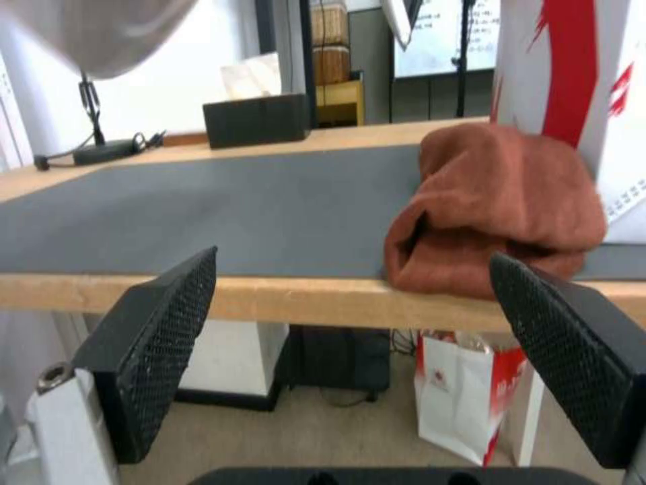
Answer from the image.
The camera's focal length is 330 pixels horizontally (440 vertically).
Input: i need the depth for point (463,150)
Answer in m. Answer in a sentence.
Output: The z-distance from the camera to point (463,150) is 0.245 metres.
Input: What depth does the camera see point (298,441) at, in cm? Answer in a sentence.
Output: Relative to the camera, point (298,441) sits at a depth of 101.9 centimetres.
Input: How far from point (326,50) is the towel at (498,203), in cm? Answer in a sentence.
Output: Between the towel at (498,203) and point (326,50), the distance is 228.5 centimetres.
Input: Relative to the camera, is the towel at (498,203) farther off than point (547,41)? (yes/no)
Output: no
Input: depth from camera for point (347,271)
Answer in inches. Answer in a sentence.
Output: The z-distance from the camera to point (347,271) is 8.4 inches.
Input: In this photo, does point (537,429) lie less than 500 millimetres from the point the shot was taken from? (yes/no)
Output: no
